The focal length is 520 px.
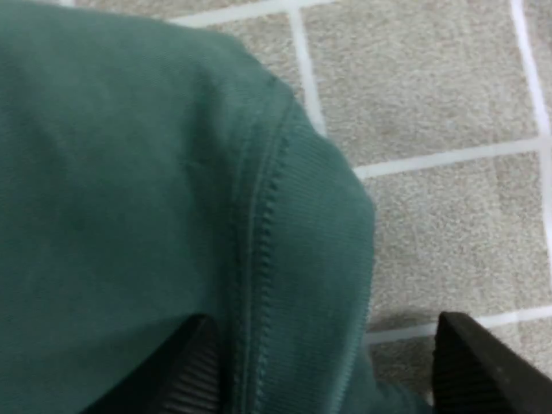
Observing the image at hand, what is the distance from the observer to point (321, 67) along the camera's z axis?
124 mm

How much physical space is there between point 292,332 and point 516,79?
7.8 centimetres

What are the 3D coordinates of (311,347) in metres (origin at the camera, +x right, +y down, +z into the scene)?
(0.008, 0.032, 0.116)

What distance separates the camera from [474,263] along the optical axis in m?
0.123

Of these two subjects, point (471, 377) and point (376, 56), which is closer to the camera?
point (471, 377)

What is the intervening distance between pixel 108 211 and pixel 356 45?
2.73 inches

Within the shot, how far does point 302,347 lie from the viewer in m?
0.116

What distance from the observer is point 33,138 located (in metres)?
0.125

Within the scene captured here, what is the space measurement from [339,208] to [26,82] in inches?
3.06

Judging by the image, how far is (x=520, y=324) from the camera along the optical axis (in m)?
0.123

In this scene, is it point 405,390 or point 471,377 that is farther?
point 405,390

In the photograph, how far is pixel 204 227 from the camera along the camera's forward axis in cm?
12.4

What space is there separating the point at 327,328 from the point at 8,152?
0.083 meters

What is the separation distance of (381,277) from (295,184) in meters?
0.032

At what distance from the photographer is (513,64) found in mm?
118

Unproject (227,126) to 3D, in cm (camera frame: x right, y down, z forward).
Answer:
(-1.1, -1.9, 12.2)

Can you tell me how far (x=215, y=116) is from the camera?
0.123 meters

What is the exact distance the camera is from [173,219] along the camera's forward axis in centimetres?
12.5

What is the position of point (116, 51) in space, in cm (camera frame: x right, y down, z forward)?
(-3.8, -3.7, 12.7)

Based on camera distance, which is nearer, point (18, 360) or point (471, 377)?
point (471, 377)

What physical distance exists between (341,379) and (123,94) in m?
0.083
